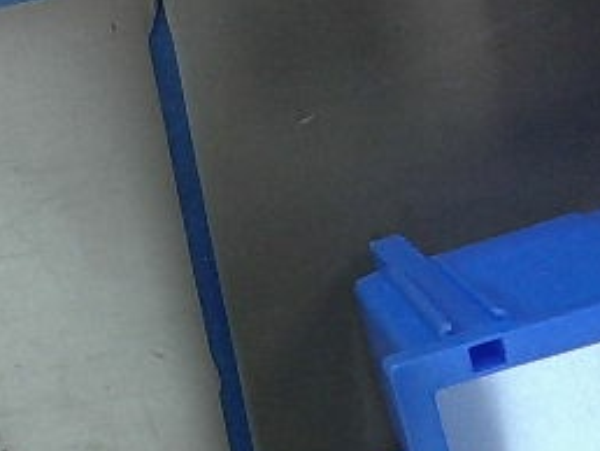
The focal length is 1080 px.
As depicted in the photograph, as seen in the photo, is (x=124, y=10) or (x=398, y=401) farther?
(x=124, y=10)

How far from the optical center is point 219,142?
447 mm

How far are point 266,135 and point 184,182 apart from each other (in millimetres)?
39

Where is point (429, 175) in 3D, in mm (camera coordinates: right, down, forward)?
(53, -21, 462)

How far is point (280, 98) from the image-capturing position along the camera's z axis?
17.59 inches

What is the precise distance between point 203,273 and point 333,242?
57mm

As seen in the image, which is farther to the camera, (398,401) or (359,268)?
(359,268)

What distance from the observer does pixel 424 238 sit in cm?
46.8

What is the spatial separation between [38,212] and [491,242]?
191mm

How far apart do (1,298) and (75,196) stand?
0.182ft

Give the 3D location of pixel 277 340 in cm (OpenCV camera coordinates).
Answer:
(-1.0, 5.0, 46.8)

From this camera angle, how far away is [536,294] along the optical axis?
0.36 m

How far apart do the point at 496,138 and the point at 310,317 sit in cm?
10.7

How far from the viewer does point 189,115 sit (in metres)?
0.44

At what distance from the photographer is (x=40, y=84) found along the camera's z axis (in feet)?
1.42

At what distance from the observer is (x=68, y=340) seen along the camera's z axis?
456 mm

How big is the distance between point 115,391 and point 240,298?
6.9 centimetres

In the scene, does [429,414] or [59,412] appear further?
[59,412]

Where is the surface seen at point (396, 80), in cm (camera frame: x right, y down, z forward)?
(3.9, -5.9, 45.2)

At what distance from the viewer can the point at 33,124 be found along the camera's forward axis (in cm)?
43.5

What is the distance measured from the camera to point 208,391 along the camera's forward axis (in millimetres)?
469
